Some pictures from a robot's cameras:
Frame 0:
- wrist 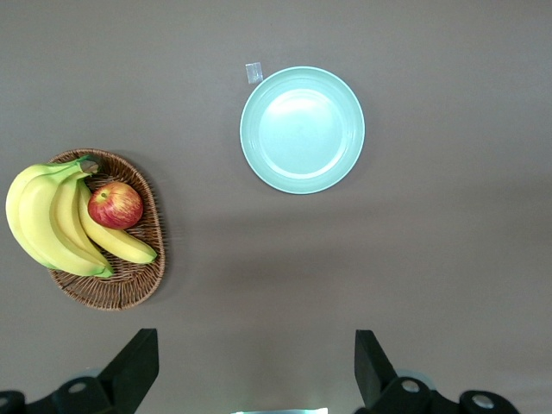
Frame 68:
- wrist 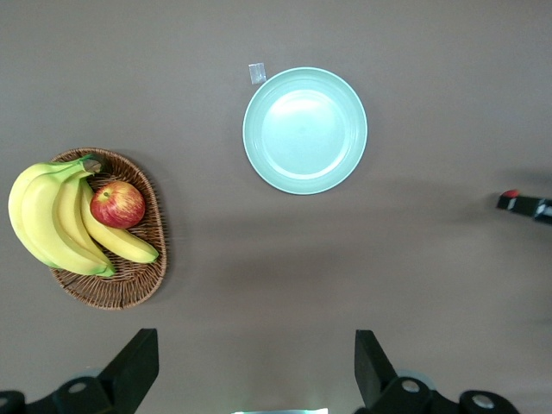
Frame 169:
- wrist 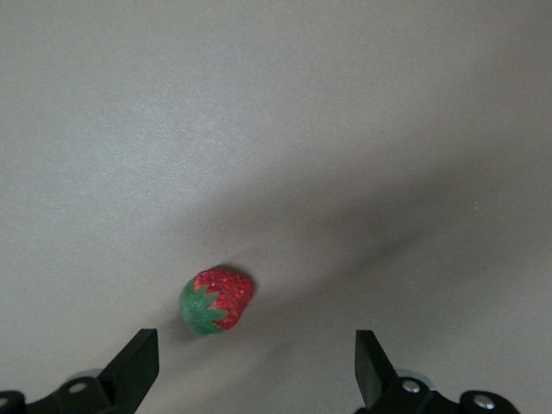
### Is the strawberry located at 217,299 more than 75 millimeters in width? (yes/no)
no

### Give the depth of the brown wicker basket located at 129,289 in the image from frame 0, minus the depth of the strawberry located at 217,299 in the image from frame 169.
421 millimeters

